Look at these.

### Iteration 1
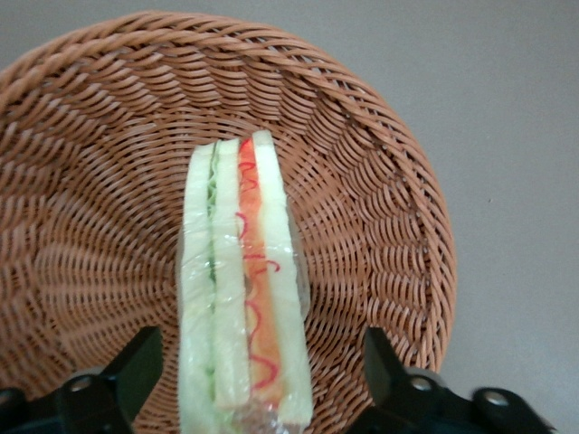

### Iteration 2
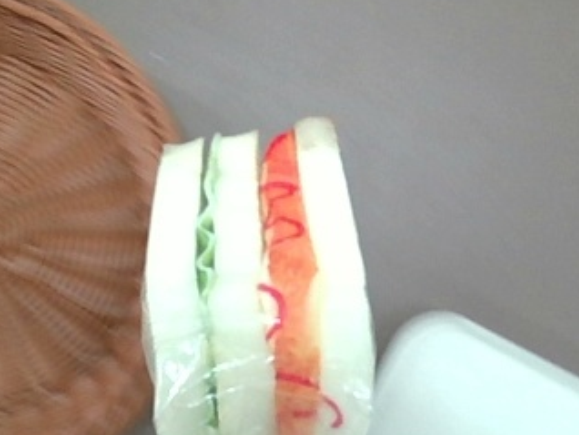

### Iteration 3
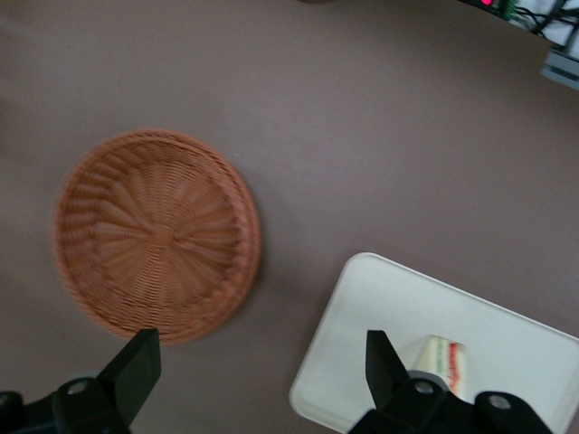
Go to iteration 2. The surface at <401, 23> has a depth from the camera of 44.0 centimeters.
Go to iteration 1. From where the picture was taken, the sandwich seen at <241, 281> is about 14.1 centimeters away.
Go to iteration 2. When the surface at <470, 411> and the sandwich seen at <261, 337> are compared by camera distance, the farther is the surface at <470, 411>.
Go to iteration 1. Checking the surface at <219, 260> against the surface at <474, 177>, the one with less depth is the surface at <219, 260>.
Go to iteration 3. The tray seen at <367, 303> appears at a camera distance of 51.0 centimeters.
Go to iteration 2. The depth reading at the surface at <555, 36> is 43.7 centimeters.
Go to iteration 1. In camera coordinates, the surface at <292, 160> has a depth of 22.6 centimeters.
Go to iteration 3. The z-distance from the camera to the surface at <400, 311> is 50.8 centimeters.
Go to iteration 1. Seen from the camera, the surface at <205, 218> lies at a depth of 15.8 centimeters.
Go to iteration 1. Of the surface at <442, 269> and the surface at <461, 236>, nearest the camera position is the surface at <442, 269>.
